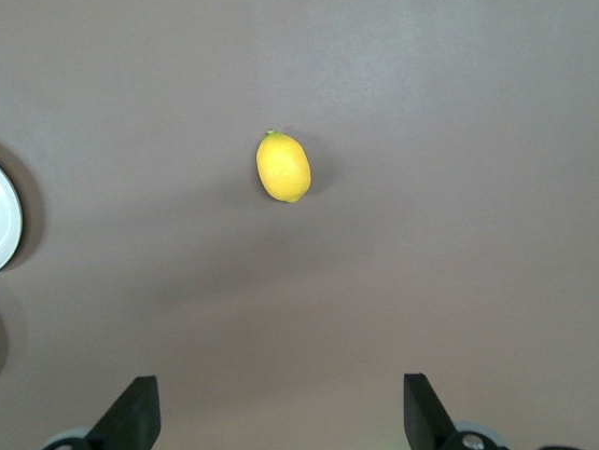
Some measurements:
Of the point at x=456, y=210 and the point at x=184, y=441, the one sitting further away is the point at x=184, y=441.
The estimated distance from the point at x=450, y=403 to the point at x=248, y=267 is 37.6 cm.
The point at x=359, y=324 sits 60.4 cm from the camera.
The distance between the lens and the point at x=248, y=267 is 58.9 cm.
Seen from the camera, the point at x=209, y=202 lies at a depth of 56.9 cm.
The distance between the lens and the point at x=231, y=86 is 53.1 cm.
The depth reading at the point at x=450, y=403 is 63.2 cm.
